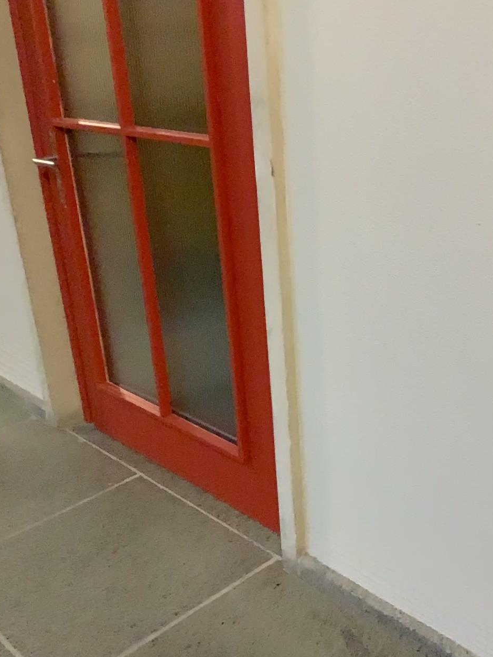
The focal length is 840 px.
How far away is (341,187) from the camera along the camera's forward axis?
171 cm

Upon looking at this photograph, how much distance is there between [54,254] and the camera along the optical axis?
288 cm

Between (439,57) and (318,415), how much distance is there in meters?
0.87

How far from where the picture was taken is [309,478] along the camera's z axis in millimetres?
2068

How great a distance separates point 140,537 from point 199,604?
372 millimetres

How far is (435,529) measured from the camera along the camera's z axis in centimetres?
178

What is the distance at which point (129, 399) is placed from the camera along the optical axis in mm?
2857

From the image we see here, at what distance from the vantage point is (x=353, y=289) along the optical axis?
1.77 m

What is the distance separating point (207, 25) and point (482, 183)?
2.62 feet

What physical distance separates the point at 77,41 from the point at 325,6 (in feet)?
3.78

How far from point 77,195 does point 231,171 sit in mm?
970

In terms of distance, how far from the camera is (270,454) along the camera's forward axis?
7.36 ft

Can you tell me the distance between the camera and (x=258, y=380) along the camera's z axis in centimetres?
222

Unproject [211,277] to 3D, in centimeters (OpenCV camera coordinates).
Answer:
(-15, -21, 355)

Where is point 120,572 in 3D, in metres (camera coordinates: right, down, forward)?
(-0.35, 0.67, 2.29)

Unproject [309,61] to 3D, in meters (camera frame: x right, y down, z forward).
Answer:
(0.13, -0.52, 1.68)

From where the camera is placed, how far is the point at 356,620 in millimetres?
2009
